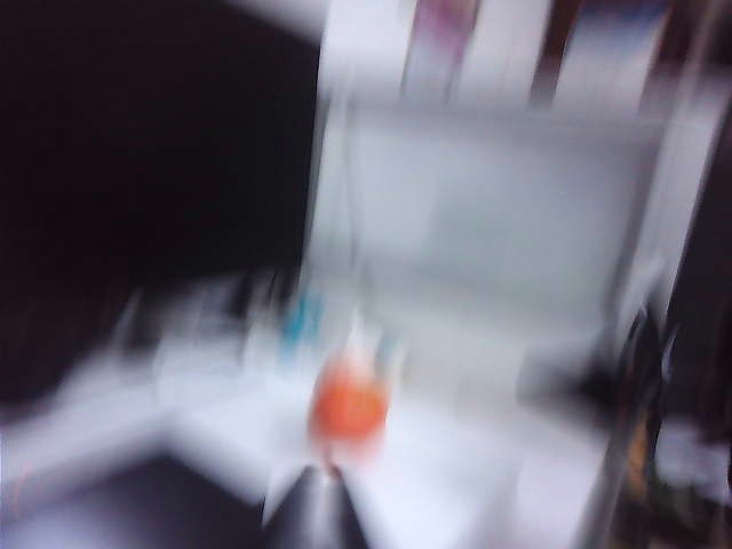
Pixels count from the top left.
Prompt: Give the depth of the orange at (349,405) relative to the camera.
Response: 478mm

Prompt: Give the depth of pixel (359,327) relative to the camera.
Response: 927mm

Prompt: Give the depth of pixel (384,193) relative to the camera.
Response: 905mm

Prompt: Give the depth of pixel (580,268) relative to the camera.
Response: 822mm

Prompt: Give the depth of pixel (453,321) relative to the camera.
Response: 867mm

Prompt: Give the depth of pixel (334,248) relative to the camera.
Response: 942mm

Prompt: What's the depth of pixel (31,492) in this frame?
Response: 390mm

Prompt: is the camera less than 900mm away from pixel (404,438)
(Y/N)
Response: Y

